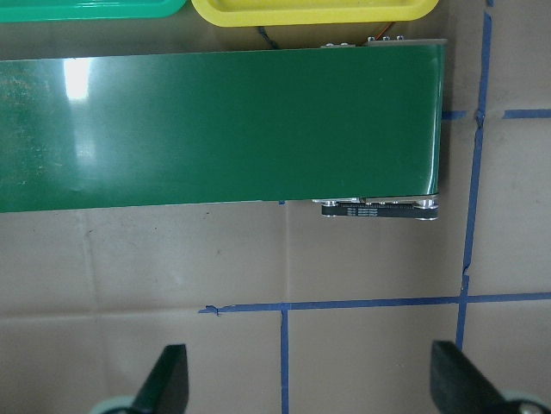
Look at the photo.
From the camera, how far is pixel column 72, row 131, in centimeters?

Around 39.3 cm.

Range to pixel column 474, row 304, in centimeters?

Around 53.5 cm.

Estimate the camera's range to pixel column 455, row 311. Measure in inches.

Around 21.1 in.

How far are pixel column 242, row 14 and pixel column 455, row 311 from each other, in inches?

Around 18.0 in.

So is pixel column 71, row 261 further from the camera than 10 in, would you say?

Yep.

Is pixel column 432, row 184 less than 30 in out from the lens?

Yep.

